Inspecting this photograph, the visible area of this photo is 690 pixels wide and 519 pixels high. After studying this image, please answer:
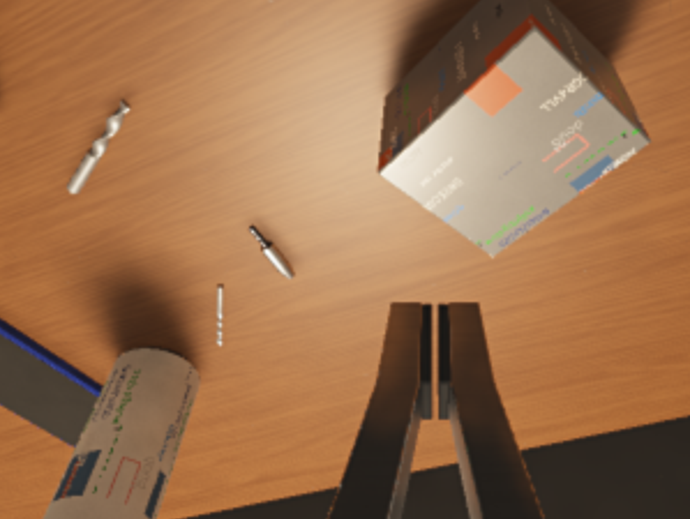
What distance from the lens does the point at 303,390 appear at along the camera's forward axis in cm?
42.6

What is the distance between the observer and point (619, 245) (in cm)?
31.6

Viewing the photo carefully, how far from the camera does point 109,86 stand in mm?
284

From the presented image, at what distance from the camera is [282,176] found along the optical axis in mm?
308

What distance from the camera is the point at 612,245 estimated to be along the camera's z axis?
0.32m
